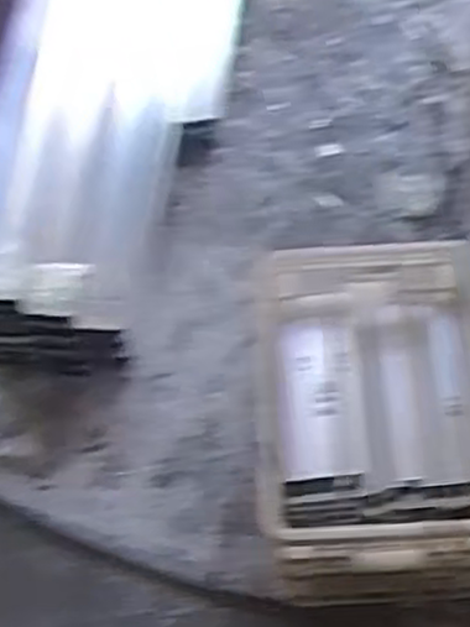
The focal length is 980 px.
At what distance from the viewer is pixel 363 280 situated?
1.59m

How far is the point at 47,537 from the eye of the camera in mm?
1577

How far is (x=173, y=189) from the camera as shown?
200.6cm

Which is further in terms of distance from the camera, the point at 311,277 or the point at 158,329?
the point at 158,329

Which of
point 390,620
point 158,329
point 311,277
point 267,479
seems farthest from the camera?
point 158,329

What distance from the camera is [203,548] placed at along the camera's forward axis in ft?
5.02

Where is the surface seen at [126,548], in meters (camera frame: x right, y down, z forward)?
(-0.173, 0.374, 1.545)

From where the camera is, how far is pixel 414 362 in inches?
58.62

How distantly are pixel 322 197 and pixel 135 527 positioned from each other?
764mm

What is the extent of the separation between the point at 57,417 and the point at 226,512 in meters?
0.35

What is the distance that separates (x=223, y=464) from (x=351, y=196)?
2.073ft

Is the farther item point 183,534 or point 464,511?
point 183,534

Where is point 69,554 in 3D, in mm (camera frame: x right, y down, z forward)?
(-264, 385, 1555)

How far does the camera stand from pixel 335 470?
1.38 meters

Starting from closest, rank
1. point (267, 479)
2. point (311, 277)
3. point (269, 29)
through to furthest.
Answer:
point (267, 479), point (311, 277), point (269, 29)

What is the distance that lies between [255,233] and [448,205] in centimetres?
37.1

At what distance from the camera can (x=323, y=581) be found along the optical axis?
141.7 centimetres

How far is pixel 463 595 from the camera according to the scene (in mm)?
1431

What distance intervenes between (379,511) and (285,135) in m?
0.93

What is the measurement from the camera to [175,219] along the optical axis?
194.6 centimetres

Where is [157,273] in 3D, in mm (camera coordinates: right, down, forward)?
(-142, -69, 1876)

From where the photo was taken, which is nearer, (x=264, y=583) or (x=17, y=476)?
(x=264, y=583)

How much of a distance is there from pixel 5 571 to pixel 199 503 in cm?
32.3
